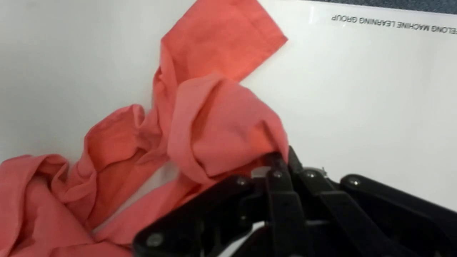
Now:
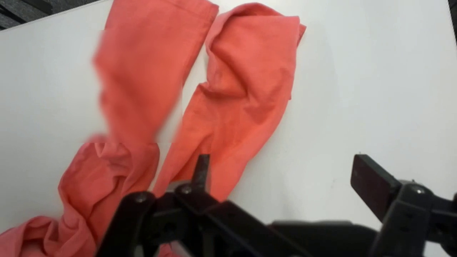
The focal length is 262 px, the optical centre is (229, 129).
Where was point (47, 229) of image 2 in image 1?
[59, 169]
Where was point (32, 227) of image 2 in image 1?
[47, 162]
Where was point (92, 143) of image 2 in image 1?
[131, 111]
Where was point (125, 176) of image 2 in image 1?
[146, 150]
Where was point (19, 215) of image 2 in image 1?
[38, 145]
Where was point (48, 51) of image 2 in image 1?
[124, 15]
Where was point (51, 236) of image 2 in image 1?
[60, 176]
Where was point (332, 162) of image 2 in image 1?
hidden
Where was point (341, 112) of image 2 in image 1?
[354, 172]
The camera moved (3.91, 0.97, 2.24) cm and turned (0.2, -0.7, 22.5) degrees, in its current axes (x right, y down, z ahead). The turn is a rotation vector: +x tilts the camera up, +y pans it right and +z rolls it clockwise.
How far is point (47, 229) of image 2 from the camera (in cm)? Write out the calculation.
Match in image 1: (59, 169)
Lens distortion: small
Corrected for the turn = (59, 169) rotated by (-0.2, 0.7, -22.5) degrees = (91, 231)
Parallax in x = 91 - 47 = 44 px
Pixels from centre = 91 - 229 = -138 px
Depth = (focal length × move right - pixels from centre × move ahead) / parallax = (262 × 3.91 - (-138) × 2.24) / 44 = (1024.42 - (-309.12)) / 44 = 1333.54 / 44 = 30.3 cm
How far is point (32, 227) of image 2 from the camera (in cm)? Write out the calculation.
Match in image 1: (47, 162)
Lens distortion: small
Corrected for the turn = (47, 162) rotated by (-0.2, 0.7, -22.5) degrees = (78, 229)
Parallax in x = 78 - 32 = 46 px
Pixels from centre = 78 - 229 = -151 px
Depth = (focal length × move right - pixels from centre × move ahead) / parallax = (262 × 3.91 - (-151) × 2.24) / 46 = (1024.42 - (-338.24)) / 46 = 1362.66 / 46 = 29.6 cm
